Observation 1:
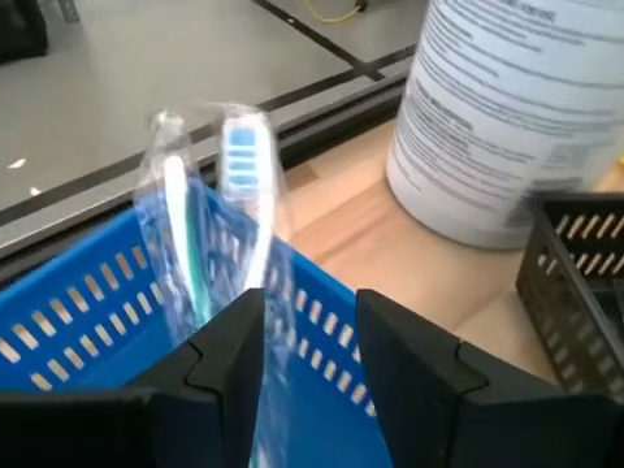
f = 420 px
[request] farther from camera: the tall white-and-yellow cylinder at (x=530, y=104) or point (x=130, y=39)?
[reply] Point (x=130, y=39)
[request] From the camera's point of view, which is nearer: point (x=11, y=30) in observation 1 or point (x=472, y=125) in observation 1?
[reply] Point (x=472, y=125) in observation 1
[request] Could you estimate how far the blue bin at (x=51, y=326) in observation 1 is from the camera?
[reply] Around 15.7 cm
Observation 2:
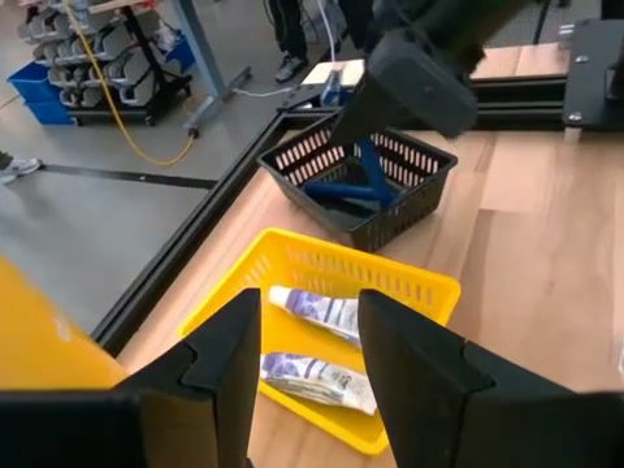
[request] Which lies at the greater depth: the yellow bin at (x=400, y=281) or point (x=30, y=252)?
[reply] Point (x=30, y=252)
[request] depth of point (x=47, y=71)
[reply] Around 304.3 cm
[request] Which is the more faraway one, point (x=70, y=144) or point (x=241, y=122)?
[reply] Point (x=70, y=144)
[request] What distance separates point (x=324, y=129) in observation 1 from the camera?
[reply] Around 26.1 cm
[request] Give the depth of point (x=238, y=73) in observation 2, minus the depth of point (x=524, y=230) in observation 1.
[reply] 264.8 cm
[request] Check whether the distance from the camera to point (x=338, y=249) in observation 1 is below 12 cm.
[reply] No
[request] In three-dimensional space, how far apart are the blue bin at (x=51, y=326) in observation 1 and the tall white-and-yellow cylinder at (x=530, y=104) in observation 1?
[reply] Around 20.6 cm
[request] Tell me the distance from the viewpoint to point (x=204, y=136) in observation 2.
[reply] Around 241.3 cm
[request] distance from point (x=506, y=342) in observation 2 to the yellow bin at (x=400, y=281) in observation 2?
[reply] Around 7.8 cm
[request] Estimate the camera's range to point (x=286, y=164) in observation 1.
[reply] Around 25.9 cm
